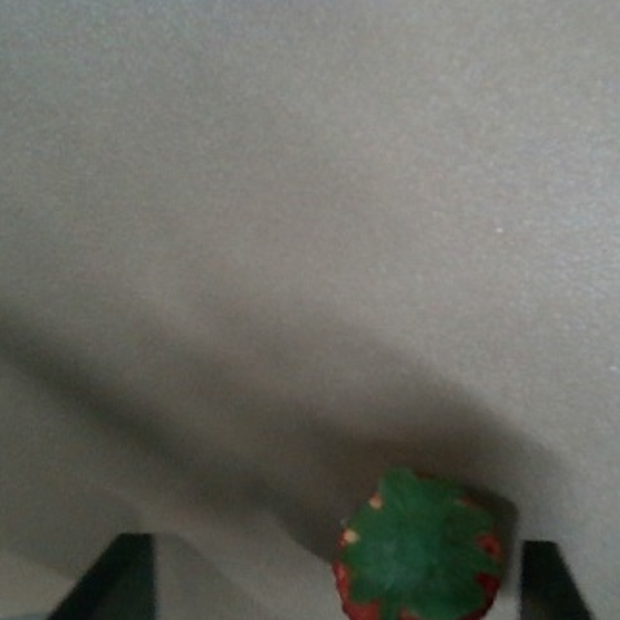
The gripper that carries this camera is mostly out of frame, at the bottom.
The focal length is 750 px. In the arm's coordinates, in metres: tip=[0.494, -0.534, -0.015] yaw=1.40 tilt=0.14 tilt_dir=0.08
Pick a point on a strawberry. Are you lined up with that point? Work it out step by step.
Strawberry: pixel (419, 561)
Going straight down, the gripper lands at: (337, 592)
Offset right in the image ≈ 0.016 m
Offset up in the image ≈ 0.022 m
Image right, in the arm's axes = (cos(yaw), sin(yaw)) = (cos(1.40), sin(1.40)) = (0.170, 0.985)
Image up, in the arm's axes = (-sin(yaw), cos(yaw)) = (-0.985, 0.170)
Move = offset right × image right + offset up × image up = 0.016 × (0.170, 0.985) + 0.022 × (-0.985, 0.170) = (-0.019, 0.019) m
Target = tip + move = (0.494, -0.534) + (-0.019, 0.019) = (0.475, -0.515) m
Distance to move = √((-0.019)² + 0.019²) = 0.027 m
Lined up (within 0.02 m)? 0.027 ≥ 0.02, so no
